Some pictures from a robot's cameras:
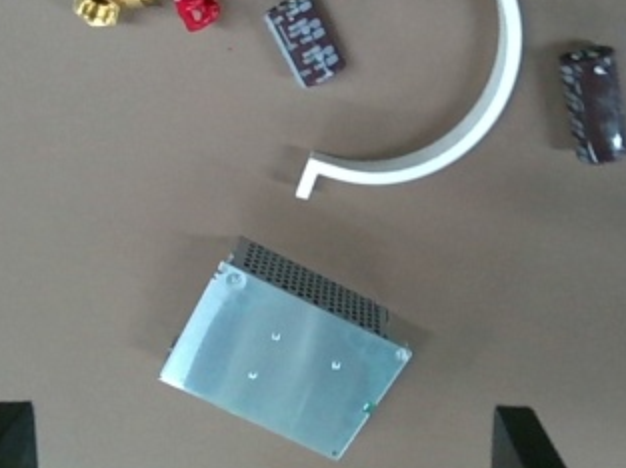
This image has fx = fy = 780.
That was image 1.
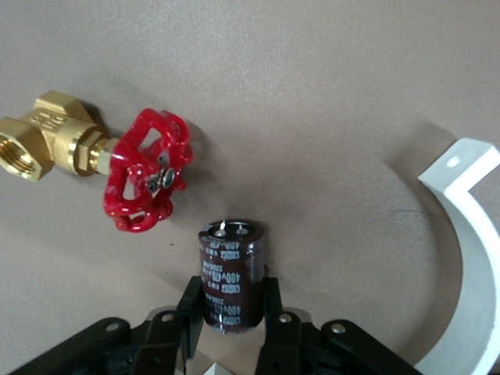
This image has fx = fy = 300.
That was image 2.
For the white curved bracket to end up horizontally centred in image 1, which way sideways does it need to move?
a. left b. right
a.

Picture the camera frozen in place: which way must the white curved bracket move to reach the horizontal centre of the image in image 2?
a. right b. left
b.

